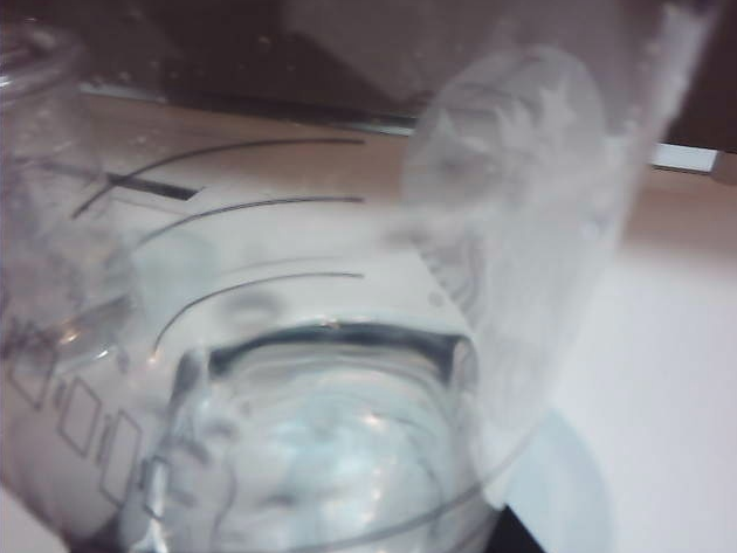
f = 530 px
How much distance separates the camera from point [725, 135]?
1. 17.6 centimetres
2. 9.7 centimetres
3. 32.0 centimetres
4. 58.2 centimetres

3

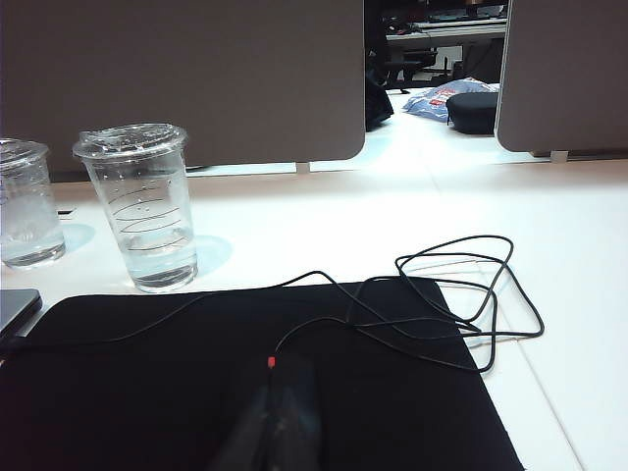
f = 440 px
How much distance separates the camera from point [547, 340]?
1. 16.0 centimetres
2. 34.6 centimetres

2

